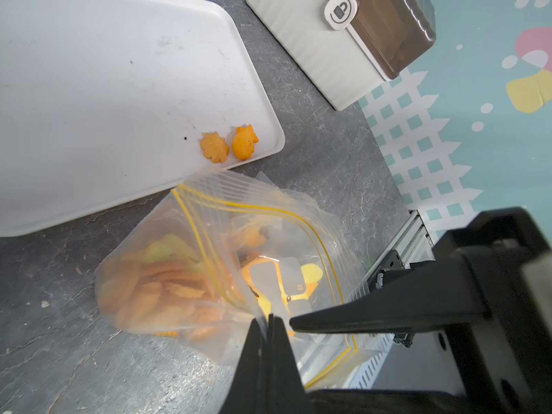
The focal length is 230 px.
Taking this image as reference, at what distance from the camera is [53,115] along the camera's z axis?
0.218 m

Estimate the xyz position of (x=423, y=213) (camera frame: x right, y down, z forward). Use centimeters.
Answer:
(41.4, 1.7, 67.6)

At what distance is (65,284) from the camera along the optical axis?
0.197 meters

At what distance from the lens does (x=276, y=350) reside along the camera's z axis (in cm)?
7.6

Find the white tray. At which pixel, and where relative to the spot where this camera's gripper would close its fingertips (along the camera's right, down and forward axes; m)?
(73, 107), offset (-0.208, -0.146, 0.133)

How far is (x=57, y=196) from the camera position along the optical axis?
20.5 cm

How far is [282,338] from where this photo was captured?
8.2 centimetres

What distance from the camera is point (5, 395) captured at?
0.164 meters

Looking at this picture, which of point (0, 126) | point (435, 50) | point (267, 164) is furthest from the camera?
point (435, 50)

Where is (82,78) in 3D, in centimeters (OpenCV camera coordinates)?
(-21.4, -13.3, 24.2)

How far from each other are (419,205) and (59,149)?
770 mm

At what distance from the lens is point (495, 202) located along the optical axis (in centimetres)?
56.6

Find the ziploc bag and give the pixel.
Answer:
(203, 247)

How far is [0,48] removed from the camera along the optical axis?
20.4 cm

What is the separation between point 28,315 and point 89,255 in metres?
0.056

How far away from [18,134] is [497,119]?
2.590 ft

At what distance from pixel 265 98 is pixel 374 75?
9.06 inches

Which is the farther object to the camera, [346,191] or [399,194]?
[399,194]

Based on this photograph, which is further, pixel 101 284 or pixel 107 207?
pixel 107 207

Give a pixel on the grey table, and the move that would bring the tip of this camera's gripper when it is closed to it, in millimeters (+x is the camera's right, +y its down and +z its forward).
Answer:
(2, 305), offset (-210, 24, 76)
